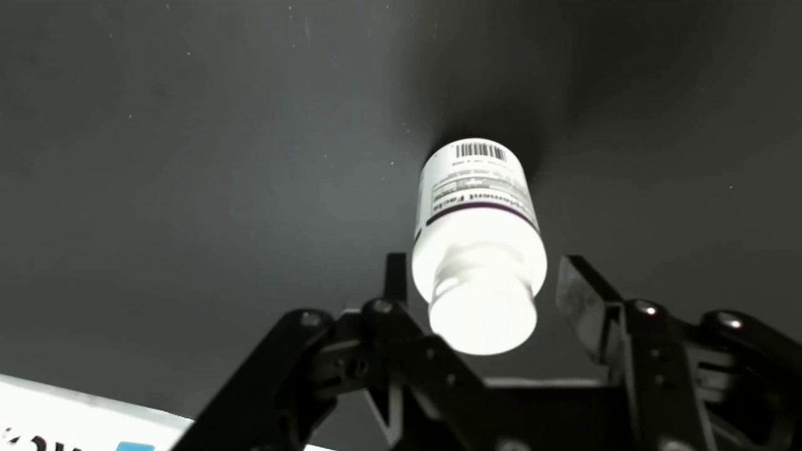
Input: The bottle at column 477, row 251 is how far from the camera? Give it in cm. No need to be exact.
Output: 16
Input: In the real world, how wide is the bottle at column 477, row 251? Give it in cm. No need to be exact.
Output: 5
